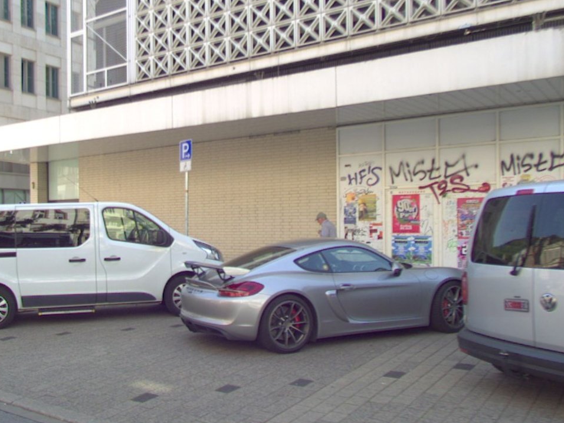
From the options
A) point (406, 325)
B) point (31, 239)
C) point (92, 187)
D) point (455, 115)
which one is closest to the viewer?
point (406, 325)

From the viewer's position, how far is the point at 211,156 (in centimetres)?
1628

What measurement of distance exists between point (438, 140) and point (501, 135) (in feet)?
3.92

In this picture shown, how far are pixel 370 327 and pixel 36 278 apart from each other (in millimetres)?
4970

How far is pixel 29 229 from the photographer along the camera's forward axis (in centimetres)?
865

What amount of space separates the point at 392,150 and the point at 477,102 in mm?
1907

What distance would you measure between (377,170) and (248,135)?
11.4 ft

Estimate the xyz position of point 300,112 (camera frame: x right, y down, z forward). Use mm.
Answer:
(338, -1918, 12168)

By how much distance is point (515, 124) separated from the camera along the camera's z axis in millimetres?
12866

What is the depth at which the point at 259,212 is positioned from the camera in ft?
51.0

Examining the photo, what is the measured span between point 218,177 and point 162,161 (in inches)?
81.6

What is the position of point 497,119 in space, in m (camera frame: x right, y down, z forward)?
(4.23, -1.79, 13.02)

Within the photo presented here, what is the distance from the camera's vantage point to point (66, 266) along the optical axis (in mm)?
8770

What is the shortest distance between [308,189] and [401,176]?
2.21m

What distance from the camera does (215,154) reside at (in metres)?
16.2

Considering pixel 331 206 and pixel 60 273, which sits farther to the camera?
pixel 331 206

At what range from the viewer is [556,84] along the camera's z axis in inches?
495

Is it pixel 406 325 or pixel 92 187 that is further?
pixel 92 187

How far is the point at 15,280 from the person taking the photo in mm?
8479

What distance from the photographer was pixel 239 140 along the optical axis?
15.9 meters

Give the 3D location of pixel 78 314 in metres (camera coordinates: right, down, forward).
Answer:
(-3.19, 1.58, 8.86)

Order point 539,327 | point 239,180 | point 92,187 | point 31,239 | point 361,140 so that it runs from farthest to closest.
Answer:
point 92,187 → point 239,180 → point 361,140 → point 31,239 → point 539,327

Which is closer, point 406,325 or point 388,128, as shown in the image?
point 406,325
